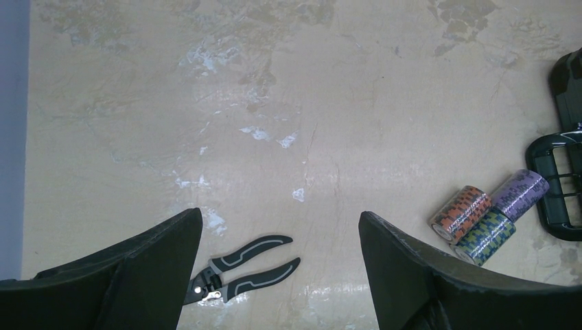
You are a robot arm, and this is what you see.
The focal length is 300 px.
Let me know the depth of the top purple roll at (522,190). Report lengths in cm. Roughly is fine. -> 36 centimetres
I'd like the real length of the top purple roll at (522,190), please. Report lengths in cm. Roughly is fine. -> 7 centimetres
